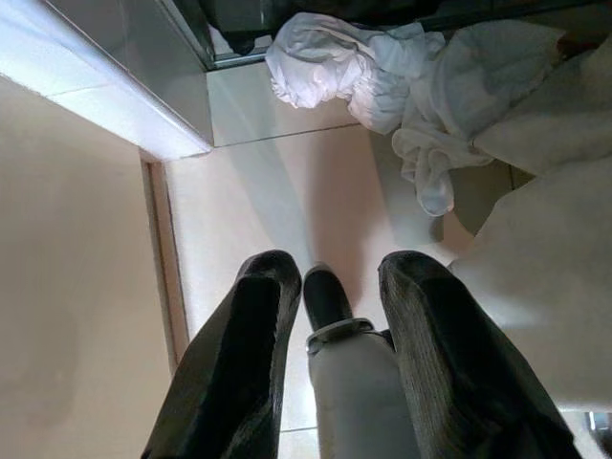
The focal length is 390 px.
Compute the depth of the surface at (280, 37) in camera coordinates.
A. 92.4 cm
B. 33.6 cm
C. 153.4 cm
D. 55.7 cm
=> D
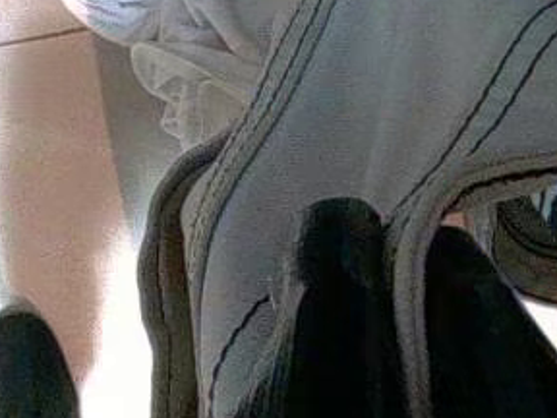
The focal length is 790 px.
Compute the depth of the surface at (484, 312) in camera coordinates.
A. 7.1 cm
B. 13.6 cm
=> A
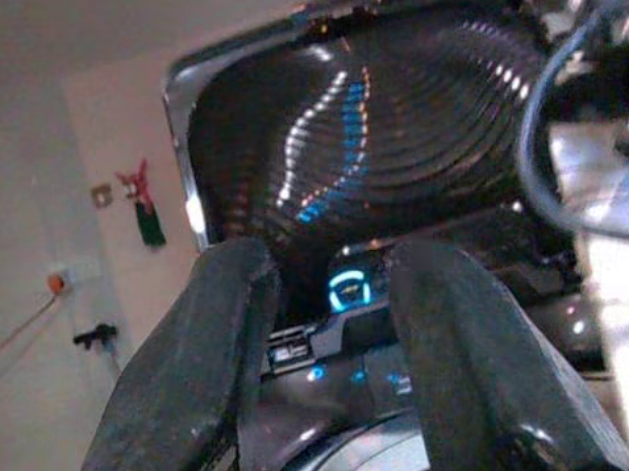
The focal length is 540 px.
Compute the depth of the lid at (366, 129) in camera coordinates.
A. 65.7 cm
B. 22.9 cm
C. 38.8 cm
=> A
